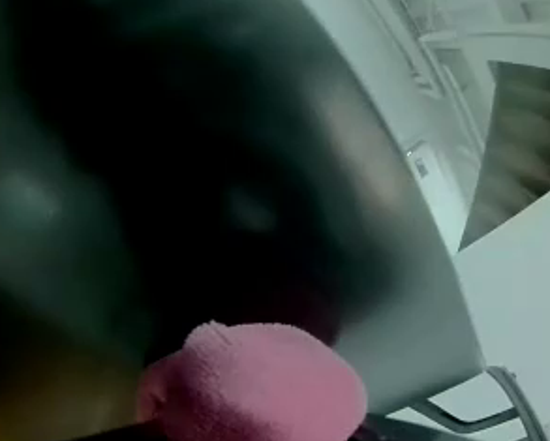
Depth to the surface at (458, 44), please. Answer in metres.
1.98
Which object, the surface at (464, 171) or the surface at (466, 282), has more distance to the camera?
surface at (464, 171)
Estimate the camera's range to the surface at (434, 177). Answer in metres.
3.63
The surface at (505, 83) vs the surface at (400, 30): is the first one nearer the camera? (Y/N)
Y
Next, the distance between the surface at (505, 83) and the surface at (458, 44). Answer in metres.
0.49
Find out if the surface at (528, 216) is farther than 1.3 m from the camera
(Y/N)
N
